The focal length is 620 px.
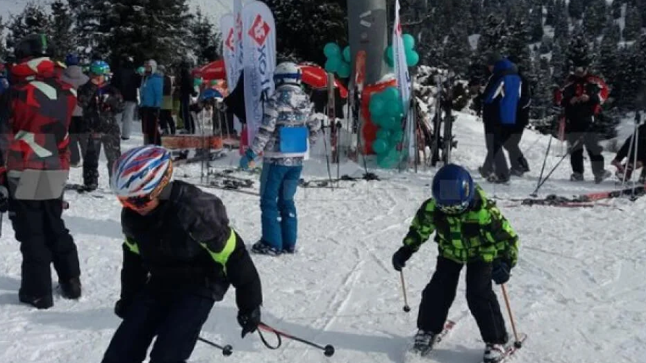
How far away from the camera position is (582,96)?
10.1m

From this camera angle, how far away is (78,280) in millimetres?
5294

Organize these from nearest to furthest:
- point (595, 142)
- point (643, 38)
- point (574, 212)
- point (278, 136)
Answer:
point (278, 136)
point (574, 212)
point (595, 142)
point (643, 38)

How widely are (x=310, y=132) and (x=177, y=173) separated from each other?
16.9ft

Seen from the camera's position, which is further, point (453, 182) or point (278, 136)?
point (278, 136)

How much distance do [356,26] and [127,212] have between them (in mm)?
10486

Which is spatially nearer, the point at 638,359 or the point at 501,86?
the point at 638,359

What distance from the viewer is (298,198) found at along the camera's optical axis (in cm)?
946

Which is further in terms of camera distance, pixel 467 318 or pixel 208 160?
pixel 208 160

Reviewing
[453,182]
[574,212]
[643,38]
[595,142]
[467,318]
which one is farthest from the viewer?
[643,38]

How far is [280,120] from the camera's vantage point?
6075 millimetres

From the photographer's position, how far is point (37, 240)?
4931 millimetres

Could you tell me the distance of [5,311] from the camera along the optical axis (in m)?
5.02

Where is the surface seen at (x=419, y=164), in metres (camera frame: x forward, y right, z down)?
(12.22, 1.90, -0.34)

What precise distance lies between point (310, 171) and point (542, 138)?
29.7 ft

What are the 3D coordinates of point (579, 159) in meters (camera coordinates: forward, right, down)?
(10.73, 4.40, -0.37)

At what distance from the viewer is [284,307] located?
5.19 meters

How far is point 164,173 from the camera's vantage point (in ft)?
9.84

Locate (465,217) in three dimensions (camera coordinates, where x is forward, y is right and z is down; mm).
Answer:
(3911, 890, 226)

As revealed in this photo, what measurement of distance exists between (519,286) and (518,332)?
1153 millimetres

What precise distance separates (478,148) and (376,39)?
3.87m

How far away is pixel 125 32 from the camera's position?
29.0m

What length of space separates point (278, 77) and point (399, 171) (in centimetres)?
586
